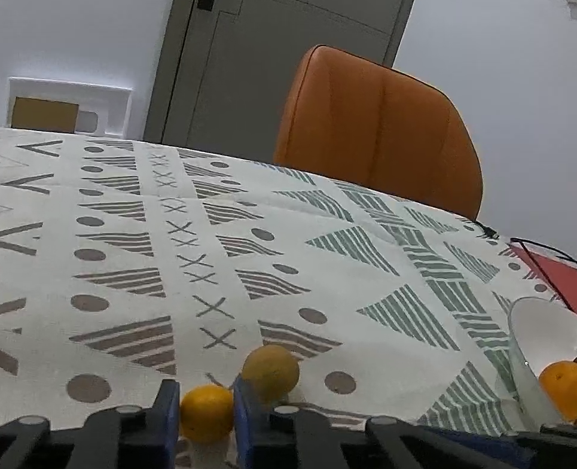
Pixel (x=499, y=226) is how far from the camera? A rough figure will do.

116 cm

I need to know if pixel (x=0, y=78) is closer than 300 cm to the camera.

yes

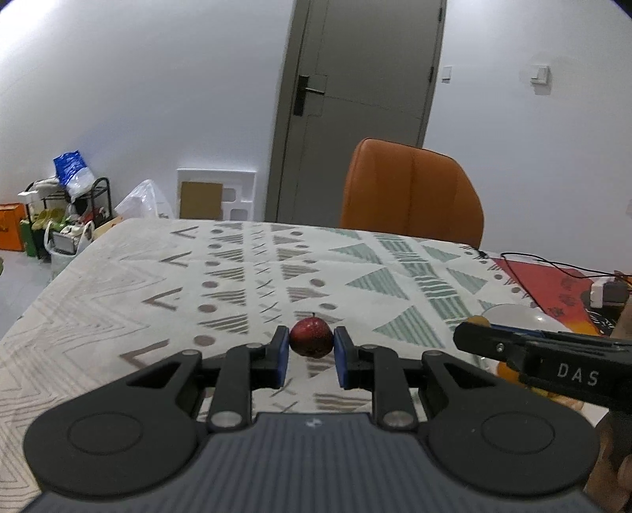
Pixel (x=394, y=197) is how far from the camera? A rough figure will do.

75 cm

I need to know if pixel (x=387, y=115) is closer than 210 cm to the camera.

yes

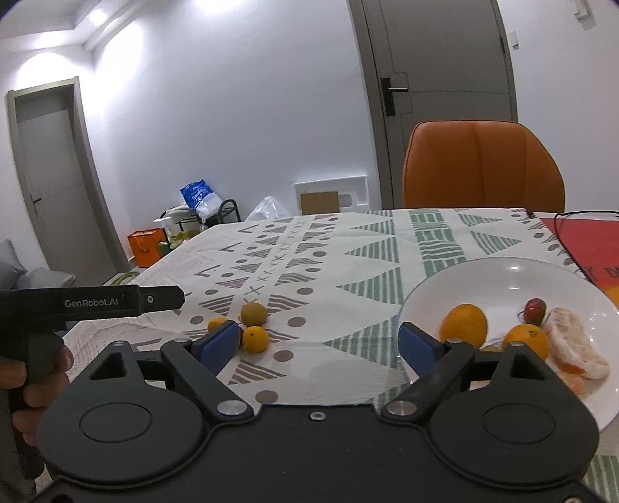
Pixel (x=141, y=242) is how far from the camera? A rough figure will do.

222 cm

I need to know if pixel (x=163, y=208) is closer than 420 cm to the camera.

yes

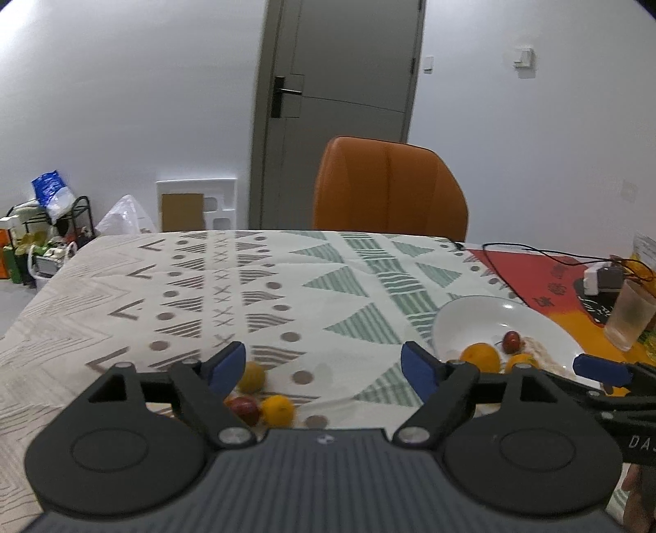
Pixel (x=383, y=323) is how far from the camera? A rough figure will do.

33 cm

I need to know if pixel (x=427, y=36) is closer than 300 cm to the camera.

yes

